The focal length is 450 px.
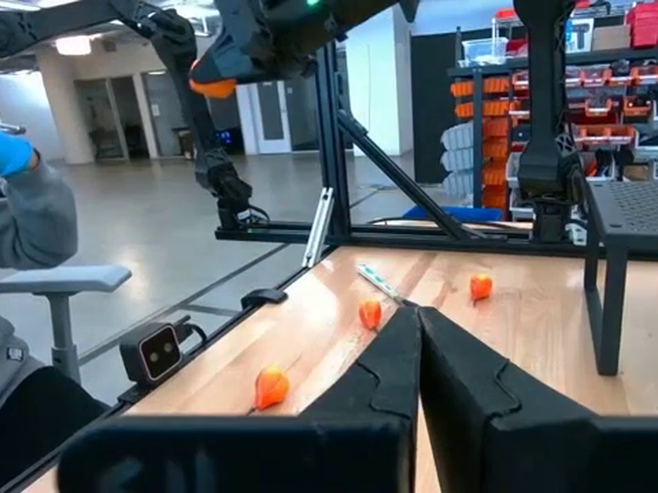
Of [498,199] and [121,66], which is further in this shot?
[121,66]

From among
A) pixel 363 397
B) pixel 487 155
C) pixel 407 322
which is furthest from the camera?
pixel 487 155

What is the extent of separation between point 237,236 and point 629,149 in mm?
1877

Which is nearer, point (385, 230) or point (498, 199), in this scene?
point (385, 230)

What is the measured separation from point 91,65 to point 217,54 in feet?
18.64

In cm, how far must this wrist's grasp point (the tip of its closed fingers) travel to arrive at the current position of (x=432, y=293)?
49.3

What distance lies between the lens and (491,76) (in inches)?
92.31

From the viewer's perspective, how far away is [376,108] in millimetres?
4812

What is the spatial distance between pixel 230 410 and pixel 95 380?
6.316 ft

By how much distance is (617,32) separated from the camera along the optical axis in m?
1.80

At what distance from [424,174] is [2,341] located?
3.68 meters

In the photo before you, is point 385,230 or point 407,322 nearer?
point 407,322

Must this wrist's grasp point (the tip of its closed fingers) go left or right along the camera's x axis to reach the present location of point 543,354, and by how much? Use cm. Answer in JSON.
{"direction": "right", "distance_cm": 19.6}

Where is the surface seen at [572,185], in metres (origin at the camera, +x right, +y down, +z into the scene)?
(0.363, -0.091, 0.628)

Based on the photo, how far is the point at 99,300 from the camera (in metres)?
2.87

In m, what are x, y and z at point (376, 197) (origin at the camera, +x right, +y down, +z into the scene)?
(0.412, -0.414, 3.766)

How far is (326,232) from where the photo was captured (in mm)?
805

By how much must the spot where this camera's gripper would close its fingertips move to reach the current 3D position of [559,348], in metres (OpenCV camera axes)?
(0.215, 0.085, 0.323)

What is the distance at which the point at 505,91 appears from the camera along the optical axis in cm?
231.5

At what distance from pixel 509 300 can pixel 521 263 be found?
12.7 centimetres

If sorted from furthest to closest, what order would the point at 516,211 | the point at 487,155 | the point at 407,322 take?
the point at 487,155, the point at 516,211, the point at 407,322

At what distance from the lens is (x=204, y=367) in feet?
1.56

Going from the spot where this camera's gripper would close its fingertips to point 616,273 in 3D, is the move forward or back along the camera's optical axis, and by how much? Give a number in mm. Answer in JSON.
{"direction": "forward", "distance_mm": 238}

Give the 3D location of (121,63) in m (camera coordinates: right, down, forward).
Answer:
(-2.292, -2.036, 5.143)

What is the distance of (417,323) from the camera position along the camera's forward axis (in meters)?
0.09

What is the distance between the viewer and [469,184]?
2653 mm

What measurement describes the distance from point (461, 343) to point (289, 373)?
0.39 m
